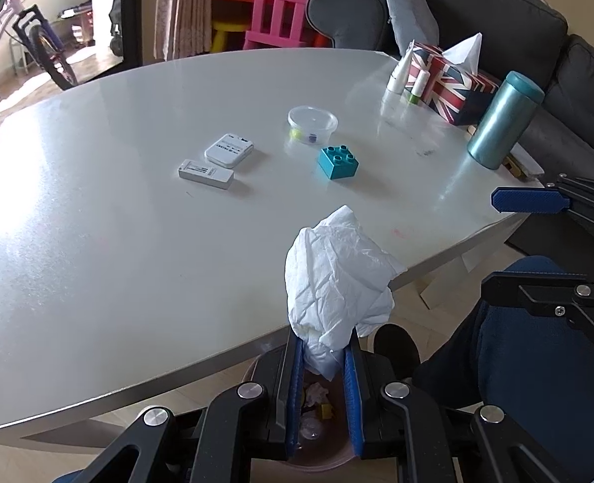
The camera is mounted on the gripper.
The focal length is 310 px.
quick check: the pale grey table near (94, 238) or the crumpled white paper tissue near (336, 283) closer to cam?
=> crumpled white paper tissue
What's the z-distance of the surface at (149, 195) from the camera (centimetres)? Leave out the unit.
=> 27.7
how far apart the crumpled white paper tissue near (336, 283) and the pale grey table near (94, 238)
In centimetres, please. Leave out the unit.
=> 24.2
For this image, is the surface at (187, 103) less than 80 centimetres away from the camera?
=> yes
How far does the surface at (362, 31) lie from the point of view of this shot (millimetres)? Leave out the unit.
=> 684
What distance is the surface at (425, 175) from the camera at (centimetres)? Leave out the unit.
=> 36.2
